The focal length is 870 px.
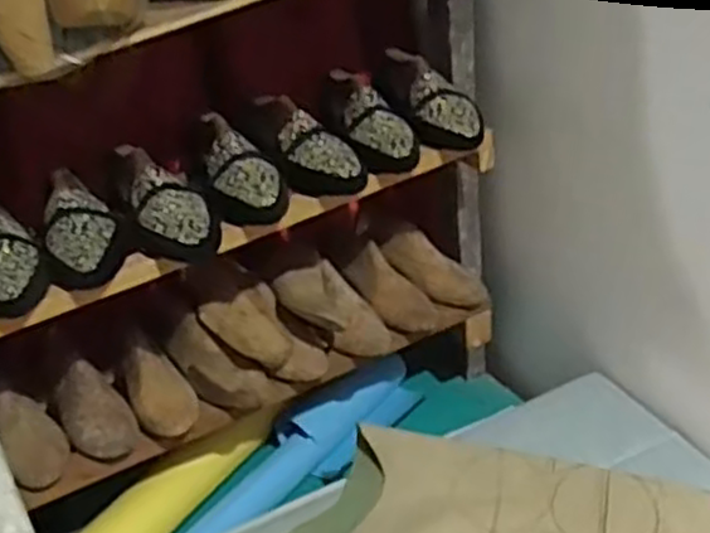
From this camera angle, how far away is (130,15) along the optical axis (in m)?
0.762

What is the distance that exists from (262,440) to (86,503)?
10.85 inches

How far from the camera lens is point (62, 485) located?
993 mm

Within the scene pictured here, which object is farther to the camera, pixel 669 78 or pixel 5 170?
pixel 5 170

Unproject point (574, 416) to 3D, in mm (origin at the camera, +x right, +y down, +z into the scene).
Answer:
(267, 182, 1054)

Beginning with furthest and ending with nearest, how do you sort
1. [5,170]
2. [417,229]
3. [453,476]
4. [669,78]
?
[417,229]
[5,170]
[453,476]
[669,78]

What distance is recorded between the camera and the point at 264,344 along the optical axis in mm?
1072

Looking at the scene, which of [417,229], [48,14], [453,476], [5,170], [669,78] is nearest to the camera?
[48,14]

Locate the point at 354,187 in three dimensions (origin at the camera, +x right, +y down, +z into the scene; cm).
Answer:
(-0.1, -8.9, 98.2)

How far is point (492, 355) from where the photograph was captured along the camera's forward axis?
1394 mm

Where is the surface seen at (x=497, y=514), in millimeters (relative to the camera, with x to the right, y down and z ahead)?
(155, 269, 945)

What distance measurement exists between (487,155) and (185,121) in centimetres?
39.5

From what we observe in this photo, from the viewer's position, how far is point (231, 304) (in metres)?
1.126

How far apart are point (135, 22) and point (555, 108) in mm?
538

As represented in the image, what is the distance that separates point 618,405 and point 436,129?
405mm

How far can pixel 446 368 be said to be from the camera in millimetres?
1399

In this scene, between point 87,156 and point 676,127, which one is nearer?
point 676,127

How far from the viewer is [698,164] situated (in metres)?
0.876

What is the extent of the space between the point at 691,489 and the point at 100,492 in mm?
697

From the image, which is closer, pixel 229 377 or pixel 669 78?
pixel 669 78

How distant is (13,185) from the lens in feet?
3.628

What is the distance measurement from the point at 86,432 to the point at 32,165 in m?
0.343

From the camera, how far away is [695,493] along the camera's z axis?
0.918 meters
